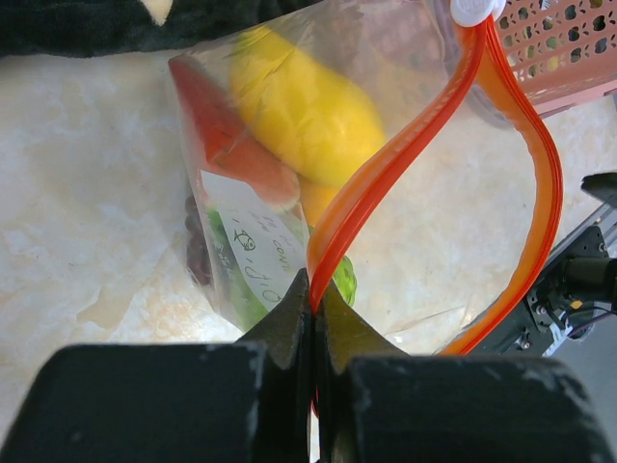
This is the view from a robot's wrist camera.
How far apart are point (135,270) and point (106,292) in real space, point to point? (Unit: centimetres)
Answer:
2.7 centimetres.
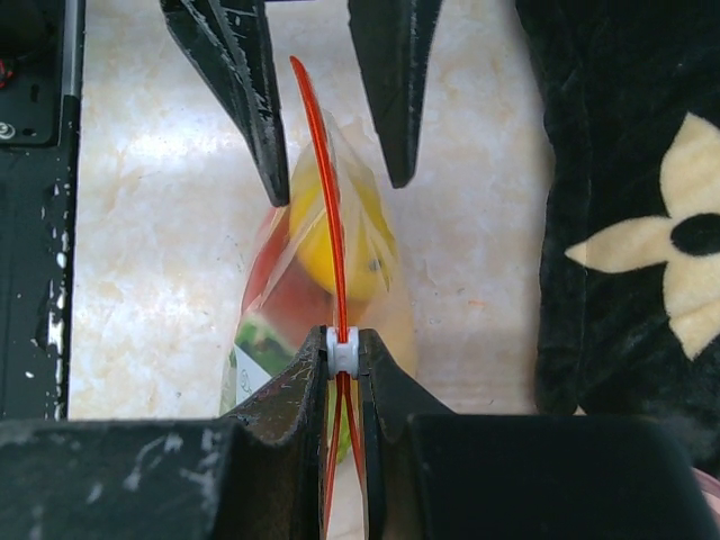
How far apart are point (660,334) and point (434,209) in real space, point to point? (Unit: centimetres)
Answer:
20.9 centimetres.
